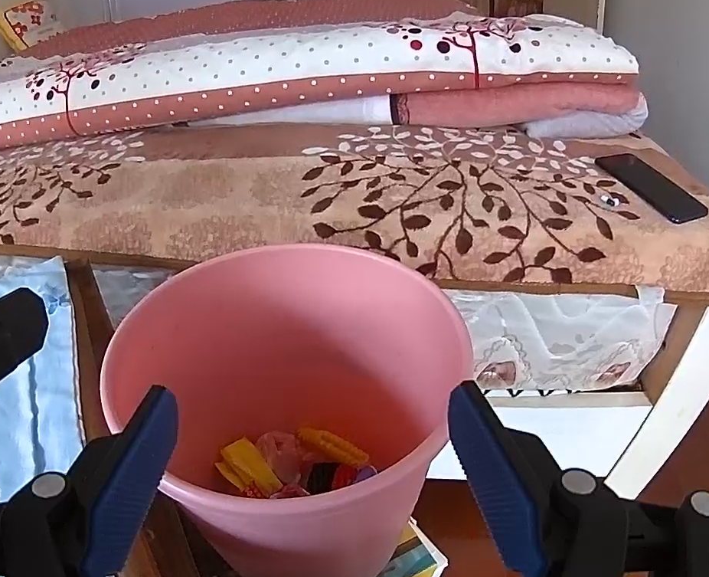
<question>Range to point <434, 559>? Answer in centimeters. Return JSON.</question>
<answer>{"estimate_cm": 38.1}</answer>
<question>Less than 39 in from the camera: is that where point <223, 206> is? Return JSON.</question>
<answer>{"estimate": true}</answer>
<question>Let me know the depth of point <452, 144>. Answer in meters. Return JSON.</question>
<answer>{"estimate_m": 0.571}</answer>
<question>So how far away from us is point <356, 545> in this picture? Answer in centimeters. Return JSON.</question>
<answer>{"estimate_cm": 24.8}</answer>
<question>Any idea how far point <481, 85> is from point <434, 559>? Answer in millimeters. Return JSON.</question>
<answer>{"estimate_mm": 552}</answer>
